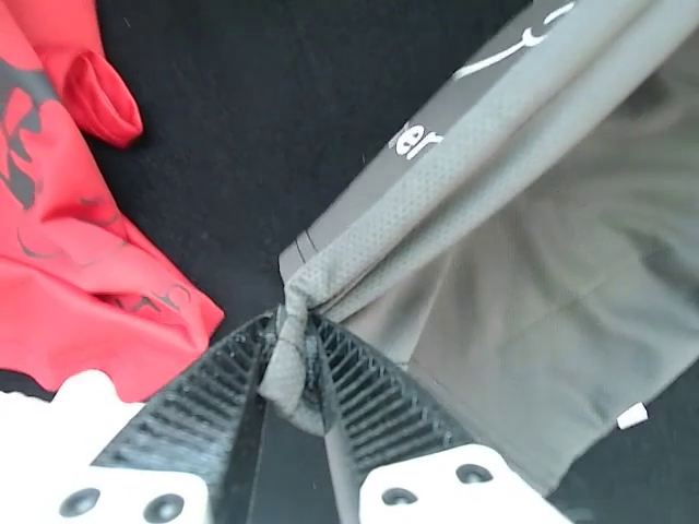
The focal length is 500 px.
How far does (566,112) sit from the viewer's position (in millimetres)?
124

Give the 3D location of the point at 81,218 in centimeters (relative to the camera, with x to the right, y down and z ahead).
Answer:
(-11.0, -1.6, 21.4)

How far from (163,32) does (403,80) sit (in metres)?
0.110

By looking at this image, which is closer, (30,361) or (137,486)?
(137,486)

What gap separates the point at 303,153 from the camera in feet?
0.738

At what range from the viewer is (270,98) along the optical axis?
22.3 cm

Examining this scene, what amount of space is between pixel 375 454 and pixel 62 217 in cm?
18.0

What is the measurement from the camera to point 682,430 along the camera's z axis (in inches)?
9.03

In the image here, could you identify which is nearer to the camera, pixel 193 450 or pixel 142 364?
pixel 193 450

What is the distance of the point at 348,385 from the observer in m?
0.102

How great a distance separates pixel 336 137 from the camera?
0.221 m

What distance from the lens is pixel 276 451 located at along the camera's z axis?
25.1 cm

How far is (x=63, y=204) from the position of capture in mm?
207

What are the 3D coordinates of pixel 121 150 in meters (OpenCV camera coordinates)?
(-0.103, -0.050, 0.238)

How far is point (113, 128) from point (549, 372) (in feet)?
0.758

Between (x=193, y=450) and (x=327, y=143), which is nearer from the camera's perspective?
(x=193, y=450)

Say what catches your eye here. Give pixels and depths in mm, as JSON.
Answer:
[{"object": "red shirt", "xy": [64, 250], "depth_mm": 207}]

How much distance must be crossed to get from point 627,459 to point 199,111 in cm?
25.8
